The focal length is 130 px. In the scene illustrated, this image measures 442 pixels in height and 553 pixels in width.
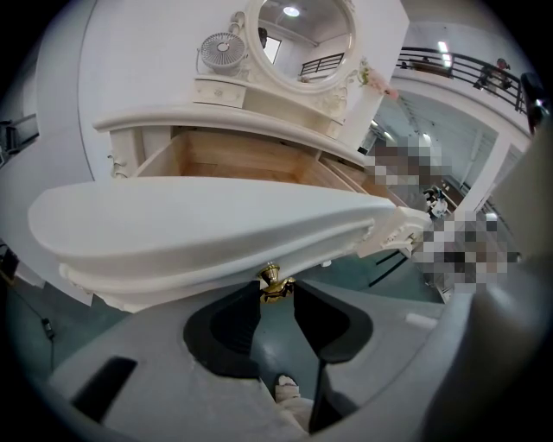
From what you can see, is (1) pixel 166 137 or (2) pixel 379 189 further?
(2) pixel 379 189

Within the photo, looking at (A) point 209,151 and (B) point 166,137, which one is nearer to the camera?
(B) point 166,137

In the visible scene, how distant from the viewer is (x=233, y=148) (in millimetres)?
263

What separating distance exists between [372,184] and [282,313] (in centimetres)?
78.1

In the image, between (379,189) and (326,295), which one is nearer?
(326,295)

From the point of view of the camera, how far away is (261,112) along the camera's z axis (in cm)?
46.0

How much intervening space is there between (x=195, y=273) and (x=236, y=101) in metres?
0.516

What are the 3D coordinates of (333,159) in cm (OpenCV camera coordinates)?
(16.4, -16.8, 33.9)

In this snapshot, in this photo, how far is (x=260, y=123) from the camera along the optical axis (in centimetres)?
18.7

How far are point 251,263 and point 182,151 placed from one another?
0.269m

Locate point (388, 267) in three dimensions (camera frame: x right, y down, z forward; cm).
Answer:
(119.6, 53.3, 108.6)

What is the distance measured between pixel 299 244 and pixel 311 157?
0.974ft

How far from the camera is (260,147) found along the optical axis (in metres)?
0.281

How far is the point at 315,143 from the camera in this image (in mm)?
258

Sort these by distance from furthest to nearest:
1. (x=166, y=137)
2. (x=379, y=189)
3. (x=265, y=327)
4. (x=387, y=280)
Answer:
(x=387, y=280), (x=265, y=327), (x=379, y=189), (x=166, y=137)

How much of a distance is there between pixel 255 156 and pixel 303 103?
468 mm

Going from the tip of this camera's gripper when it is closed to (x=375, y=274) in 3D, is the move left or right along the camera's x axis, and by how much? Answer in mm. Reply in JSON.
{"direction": "right", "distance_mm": 917}

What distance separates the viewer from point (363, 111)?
1.071ft

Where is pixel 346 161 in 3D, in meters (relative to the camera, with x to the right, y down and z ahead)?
(0.230, -0.181, 0.375)

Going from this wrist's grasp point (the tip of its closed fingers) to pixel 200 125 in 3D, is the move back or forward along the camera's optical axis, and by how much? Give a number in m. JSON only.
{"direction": "forward", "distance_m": 0.043}

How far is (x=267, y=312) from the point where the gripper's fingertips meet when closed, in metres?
0.675

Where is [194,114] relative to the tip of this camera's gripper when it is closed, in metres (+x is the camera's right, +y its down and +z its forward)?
(-0.123, -0.200, 0.028)

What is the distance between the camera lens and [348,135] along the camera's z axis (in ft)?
1.283

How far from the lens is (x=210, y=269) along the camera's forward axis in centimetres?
7.9

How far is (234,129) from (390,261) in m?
1.786

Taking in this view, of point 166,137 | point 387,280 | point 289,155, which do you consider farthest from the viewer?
point 387,280

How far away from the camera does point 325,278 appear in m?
0.872
